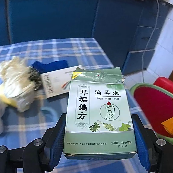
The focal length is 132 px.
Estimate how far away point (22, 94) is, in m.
0.173
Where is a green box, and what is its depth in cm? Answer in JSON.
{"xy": [98, 113], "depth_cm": 11.0}
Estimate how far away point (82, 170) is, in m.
0.166
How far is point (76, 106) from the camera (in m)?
0.113
